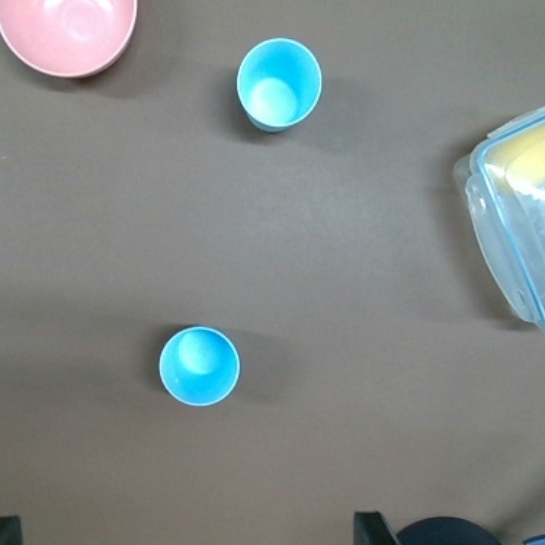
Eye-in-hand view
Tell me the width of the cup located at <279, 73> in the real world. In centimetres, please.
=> 8.1
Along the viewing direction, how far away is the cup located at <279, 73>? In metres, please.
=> 0.569
